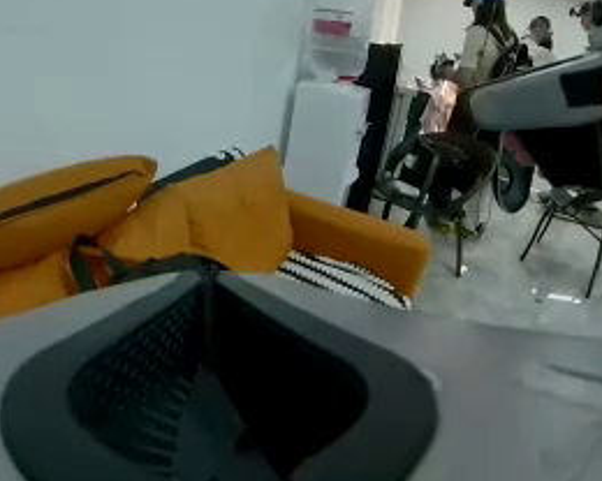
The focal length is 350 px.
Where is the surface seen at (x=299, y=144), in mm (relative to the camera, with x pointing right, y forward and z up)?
(3, 1505, 411)

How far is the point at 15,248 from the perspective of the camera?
388mm

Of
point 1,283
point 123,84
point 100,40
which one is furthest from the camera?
point 123,84

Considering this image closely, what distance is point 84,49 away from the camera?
477 millimetres

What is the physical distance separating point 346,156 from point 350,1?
650 millimetres

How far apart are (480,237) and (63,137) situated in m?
2.45

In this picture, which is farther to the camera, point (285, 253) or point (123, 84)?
point (285, 253)

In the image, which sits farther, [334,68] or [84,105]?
[334,68]

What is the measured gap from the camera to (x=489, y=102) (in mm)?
187

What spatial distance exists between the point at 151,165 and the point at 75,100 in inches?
7.55

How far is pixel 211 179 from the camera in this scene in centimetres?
79.7

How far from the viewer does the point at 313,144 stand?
4.876 feet

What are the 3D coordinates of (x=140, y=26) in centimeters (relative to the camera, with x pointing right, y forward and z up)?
(-32.6, 57.0, 42.8)

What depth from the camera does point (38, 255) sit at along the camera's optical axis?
0.43 meters

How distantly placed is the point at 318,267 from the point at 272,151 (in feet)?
1.28

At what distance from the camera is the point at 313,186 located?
1584 millimetres

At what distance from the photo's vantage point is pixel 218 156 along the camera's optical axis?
1.06m

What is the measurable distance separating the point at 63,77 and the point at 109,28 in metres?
0.14

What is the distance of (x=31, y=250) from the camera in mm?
415

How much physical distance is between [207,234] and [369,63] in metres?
1.27

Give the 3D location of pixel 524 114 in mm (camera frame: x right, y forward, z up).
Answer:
(125, 176, 59)

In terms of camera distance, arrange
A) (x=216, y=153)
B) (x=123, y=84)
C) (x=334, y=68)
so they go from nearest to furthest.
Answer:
1. (x=123, y=84)
2. (x=216, y=153)
3. (x=334, y=68)
